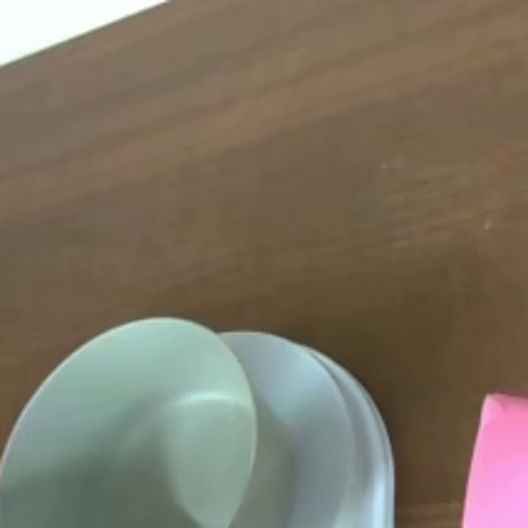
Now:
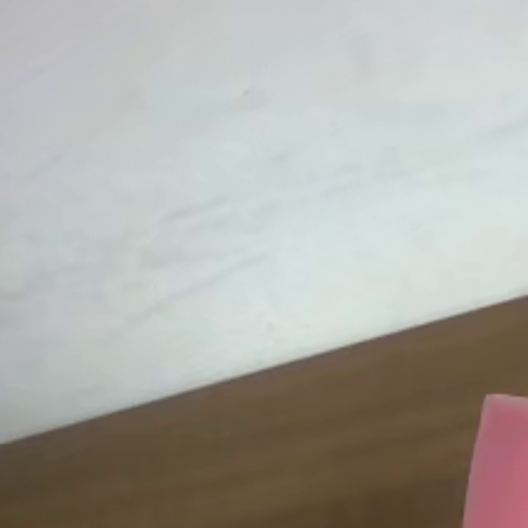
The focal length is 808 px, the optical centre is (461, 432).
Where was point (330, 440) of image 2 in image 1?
[175, 100]
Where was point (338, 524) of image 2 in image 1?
[191, 188]
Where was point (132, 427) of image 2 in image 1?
out of view
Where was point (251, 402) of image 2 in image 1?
[82, 68]
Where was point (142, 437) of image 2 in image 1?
out of view
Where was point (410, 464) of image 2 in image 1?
[264, 117]
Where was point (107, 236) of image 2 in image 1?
out of view
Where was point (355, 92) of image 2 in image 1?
out of view
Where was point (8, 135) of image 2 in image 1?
out of view
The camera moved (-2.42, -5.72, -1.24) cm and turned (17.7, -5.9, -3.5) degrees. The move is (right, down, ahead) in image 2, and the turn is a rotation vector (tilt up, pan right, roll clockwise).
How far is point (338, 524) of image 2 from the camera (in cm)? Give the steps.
Match in image 1: (191, 188)
Lens distortion: small
With the camera's turn undone = (191, 188) rotated by (-17.7, 5.9, 3.5) degrees = (298, 435)
Parallax in y = 435 - 524 = -89 px
Pixels from centre = 435 - 432 = 3 px
Depth = (focal length * move down - pixels from centre * move ahead) / parallax = (808 * (-5.72) - 3 * (-1.24)) / (-89) = (-4621.76 - (-3.72)) / (-89) = -4618.04 / (-89) = 51.9 cm
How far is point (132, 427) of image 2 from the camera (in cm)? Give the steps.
Match in image 1: out of view, so can't triangulate
Estimated depth ~ 67.8 cm
